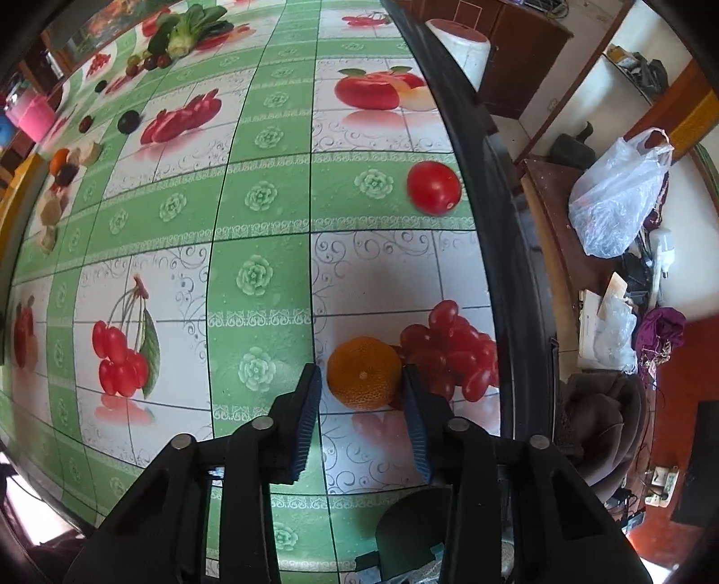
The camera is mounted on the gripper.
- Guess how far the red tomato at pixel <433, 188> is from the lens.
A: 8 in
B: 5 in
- B
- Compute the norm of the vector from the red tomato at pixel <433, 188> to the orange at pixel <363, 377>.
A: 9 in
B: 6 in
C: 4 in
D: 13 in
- C
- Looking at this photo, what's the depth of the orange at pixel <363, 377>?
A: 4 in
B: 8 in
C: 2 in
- A
